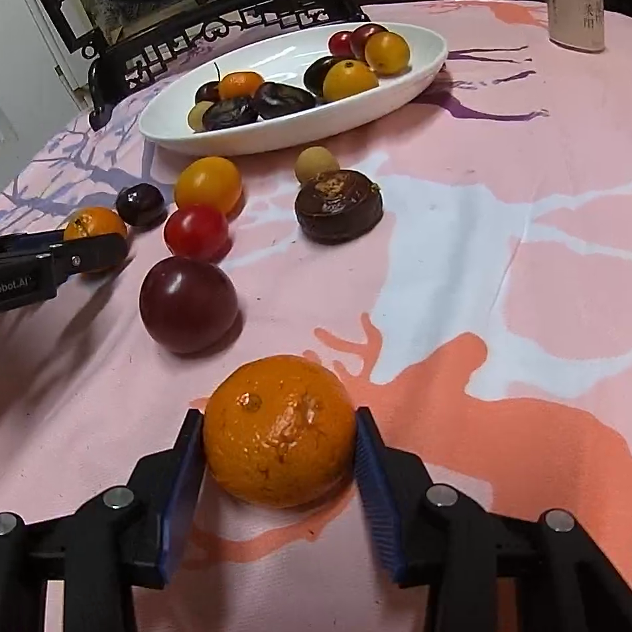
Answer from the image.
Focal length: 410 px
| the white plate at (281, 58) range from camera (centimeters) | 36.4 |
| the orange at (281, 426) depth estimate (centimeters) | 9.8 |
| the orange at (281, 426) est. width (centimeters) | 4.0 |
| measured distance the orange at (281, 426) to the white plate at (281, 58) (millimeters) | 397 |
